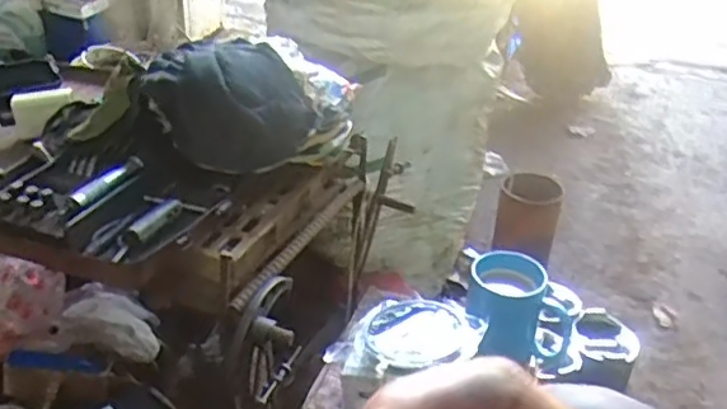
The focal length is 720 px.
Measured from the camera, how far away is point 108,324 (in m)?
0.853

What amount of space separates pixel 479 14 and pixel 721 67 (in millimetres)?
1199

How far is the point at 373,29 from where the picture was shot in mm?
1012

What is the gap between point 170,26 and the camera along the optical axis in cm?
95.7

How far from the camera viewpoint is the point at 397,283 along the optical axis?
3.510 ft

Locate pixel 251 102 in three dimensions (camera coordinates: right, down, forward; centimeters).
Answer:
(-10.8, -9.8, 68.8)

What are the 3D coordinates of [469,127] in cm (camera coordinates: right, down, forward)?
(17.1, -12.4, 116.0)

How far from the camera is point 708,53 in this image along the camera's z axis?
204.2 centimetres

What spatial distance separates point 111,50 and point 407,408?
3.833 ft

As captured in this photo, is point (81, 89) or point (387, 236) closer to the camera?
point (81, 89)

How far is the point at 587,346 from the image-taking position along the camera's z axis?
3.203 feet

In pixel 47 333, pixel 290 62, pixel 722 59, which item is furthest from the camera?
pixel 722 59

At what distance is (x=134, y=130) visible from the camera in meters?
0.690

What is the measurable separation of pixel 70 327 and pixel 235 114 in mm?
389

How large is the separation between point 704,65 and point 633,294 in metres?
1.068

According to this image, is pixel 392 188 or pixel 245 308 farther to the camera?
pixel 392 188

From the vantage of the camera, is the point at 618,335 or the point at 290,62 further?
the point at 618,335

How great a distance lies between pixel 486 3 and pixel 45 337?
0.755 metres

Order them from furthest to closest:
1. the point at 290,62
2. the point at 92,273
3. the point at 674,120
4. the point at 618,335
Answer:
1. the point at 674,120
2. the point at 618,335
3. the point at 290,62
4. the point at 92,273

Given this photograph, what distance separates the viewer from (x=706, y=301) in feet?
3.847

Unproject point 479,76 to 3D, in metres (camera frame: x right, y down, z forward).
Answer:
(0.183, -0.201, 1.134)

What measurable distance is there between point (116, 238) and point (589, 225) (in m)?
0.978

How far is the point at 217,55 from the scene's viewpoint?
71.6 cm
